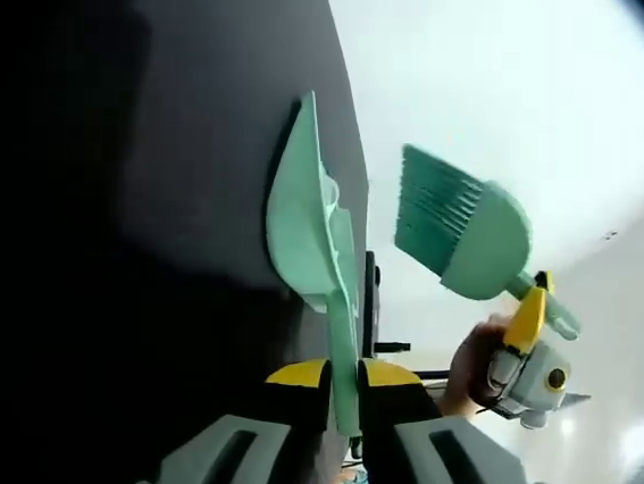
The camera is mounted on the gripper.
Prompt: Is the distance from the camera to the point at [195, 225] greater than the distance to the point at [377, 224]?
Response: nope

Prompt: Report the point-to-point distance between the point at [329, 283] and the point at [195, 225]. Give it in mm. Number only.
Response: 70

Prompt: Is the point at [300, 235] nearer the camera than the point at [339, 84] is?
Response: yep

